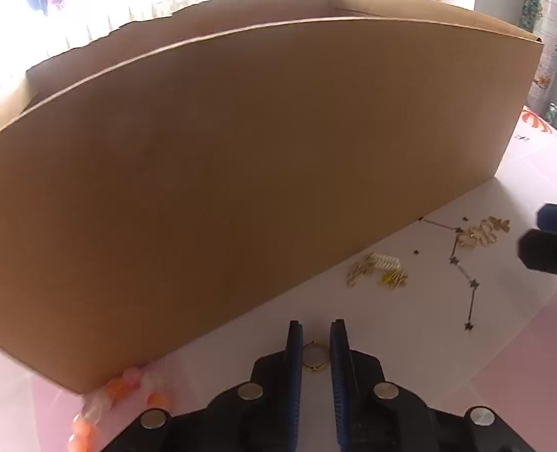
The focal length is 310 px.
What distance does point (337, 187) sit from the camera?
0.350 ft

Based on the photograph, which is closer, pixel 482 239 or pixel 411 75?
pixel 411 75

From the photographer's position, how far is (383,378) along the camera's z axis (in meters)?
0.077

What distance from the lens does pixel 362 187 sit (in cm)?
11.3

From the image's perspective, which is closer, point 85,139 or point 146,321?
point 85,139

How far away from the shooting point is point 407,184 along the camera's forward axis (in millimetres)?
128

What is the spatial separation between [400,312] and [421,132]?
0.248 ft

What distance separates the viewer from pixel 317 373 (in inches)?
4.27

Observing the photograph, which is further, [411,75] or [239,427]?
[411,75]

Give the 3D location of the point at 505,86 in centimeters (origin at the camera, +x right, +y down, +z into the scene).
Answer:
(11.1, -7.5, 11.6)

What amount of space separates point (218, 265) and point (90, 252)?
43mm

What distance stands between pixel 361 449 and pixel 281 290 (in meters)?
0.080

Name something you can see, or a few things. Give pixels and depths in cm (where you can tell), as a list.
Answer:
- cardboard box [235,170]: 8.1 cm
- small gold ring [314,358]

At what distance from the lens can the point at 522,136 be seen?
8.92 inches

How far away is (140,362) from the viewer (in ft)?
0.373

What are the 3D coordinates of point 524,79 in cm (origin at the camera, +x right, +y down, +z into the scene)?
(13.3, -8.8, 12.1)

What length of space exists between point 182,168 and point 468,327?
127mm

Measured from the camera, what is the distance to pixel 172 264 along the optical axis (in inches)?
3.56
